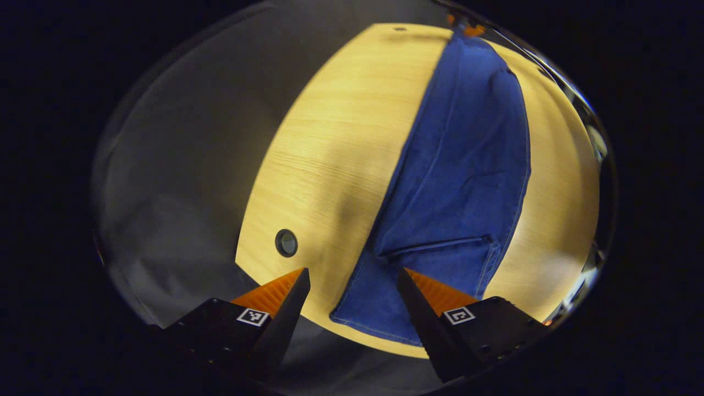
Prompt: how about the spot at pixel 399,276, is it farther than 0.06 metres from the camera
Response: yes

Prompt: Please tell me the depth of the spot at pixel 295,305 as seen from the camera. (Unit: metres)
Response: 0.104 metres

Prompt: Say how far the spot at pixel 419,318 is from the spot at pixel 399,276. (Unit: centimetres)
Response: 6.5 centimetres

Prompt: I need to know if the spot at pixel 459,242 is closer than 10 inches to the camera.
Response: yes

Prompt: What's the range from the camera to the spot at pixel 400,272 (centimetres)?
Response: 14.9 centimetres

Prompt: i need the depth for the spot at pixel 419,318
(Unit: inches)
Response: 3.2 inches

